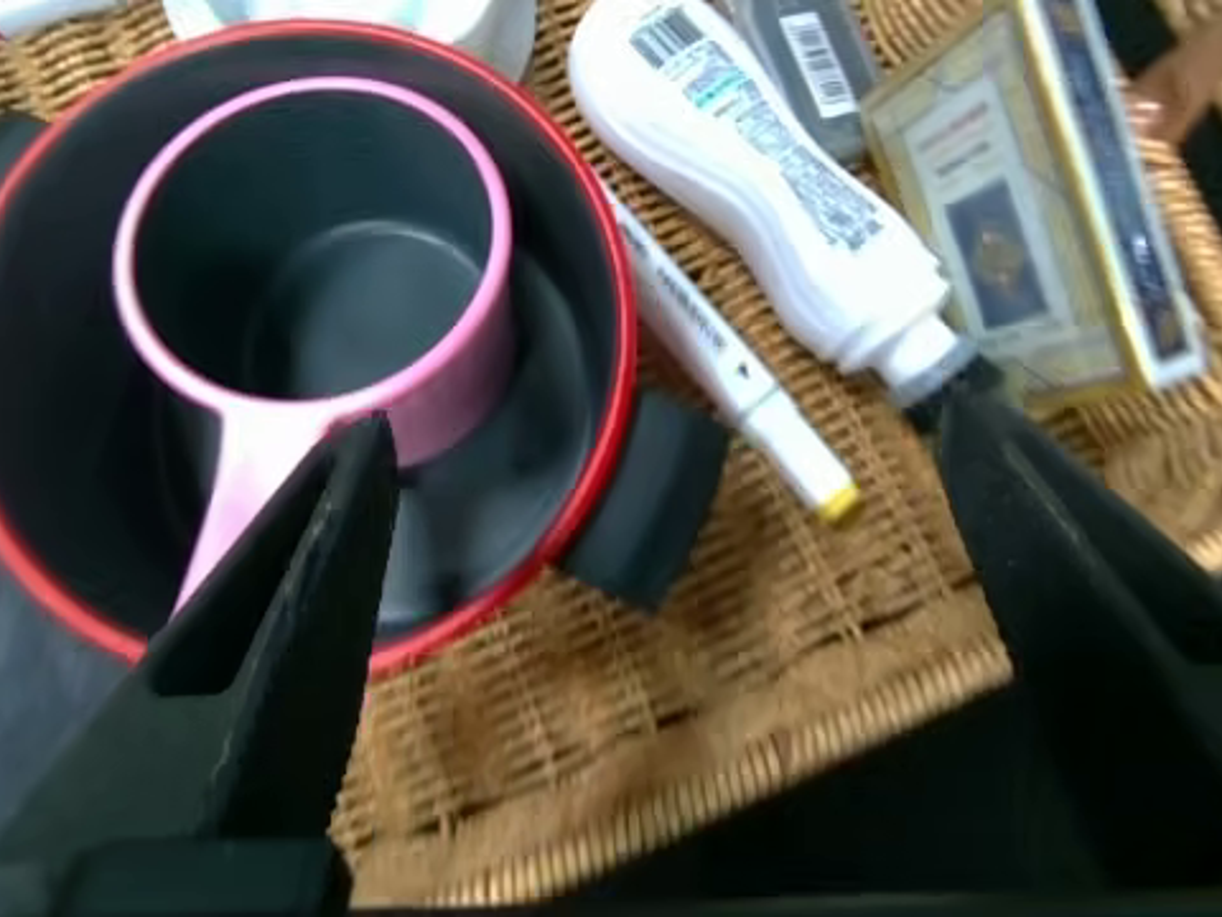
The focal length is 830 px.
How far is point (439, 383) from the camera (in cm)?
17.7
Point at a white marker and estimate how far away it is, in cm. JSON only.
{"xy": [686, 322], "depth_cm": 22.7}
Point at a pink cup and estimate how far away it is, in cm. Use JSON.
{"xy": [319, 238], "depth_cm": 22.7}
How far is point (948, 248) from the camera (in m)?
0.22
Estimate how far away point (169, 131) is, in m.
0.19
